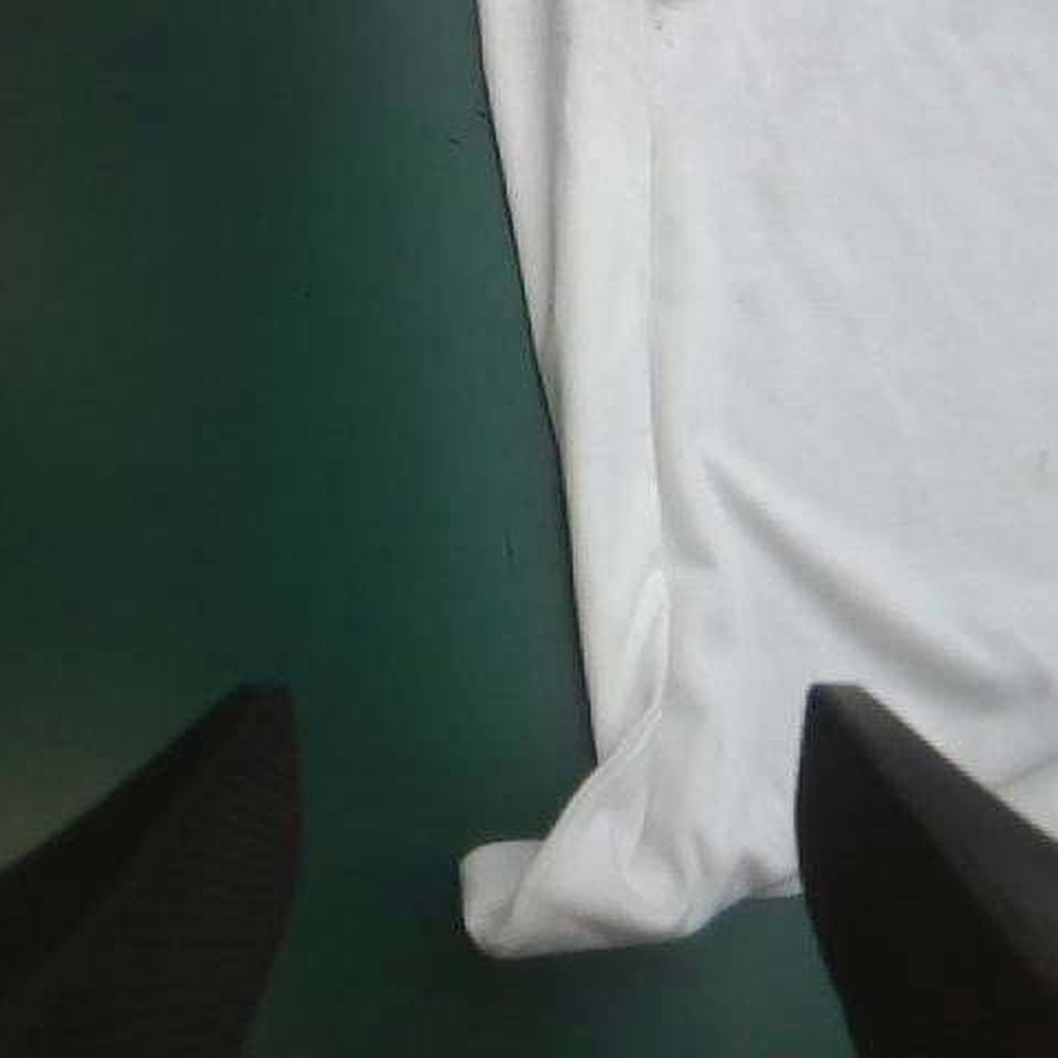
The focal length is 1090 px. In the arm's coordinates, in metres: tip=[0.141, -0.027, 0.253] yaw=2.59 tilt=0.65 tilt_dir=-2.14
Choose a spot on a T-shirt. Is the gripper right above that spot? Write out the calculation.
T-shirt: pixel (891, 276)
Where the gripper would land: (546, 784)
Error right in the image ≈ 0.112 m
Error up in the image ≈ 0.150 m
Image right, in the arm's axes = (cos(yaw), sin(yaw)) = (cos(2.59), sin(2.59)) = (-0.852, 0.524)
Image up, in the arm's axes = (-sin(yaw), cos(yaw)) = (-0.524, -0.852)
Move = error right · image right + error up · image up = 0.112 · (-0.852, 0.524) + 0.150 · (-0.524, -0.852) = (-0.174, -0.069) m
Target = tip + move = (0.141, -0.027) + (-0.174, -0.069) = (-0.033, -0.096) m
Length of the move = √((-0.174)² + (-0.069)²) = 0.187 m
Lined up (within 0.02 m)? 0.187 ≥ 0.02, so no
